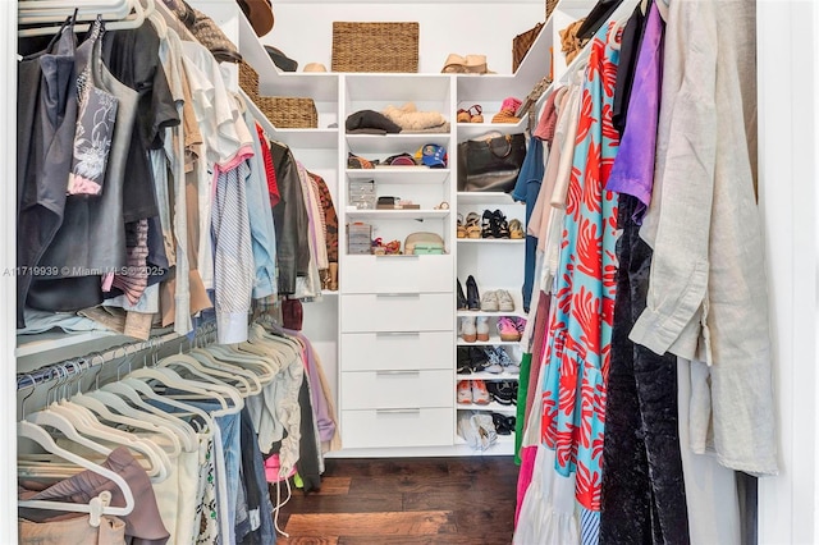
- Could you check if the blue garment located at column 260, row 220 is closer to the camera than 200 cm? (Y/N)
- Y.
- For the wicker storage basket located at column 375, row 46 and the spot at pixel column 44, row 300, which is farther from the camera?
- The wicker storage basket located at column 375, row 46.
- How far does the white plastic hanger located at column 81, row 462 sit from the wicker storage basket located at column 375, row 46?
- 239 cm.
- The black garment located at column 42, row 154 from the blue garment located at column 260, row 220, distance?
- 63 cm.
- the black garment located at column 42, row 154 further than 70 cm from cam
(Y/N)
- Y.
- Work out how far the spot at pixel column 4, row 324 is from the camera's viewpoint.
- 85 cm.
- Estimate the distance between the camera and the white plastic hanger located at column 81, row 462.
- 99 cm.
- The spot at pixel column 105, row 188 further away than the spot at pixel column 358, row 79? (Y/N)
- N.
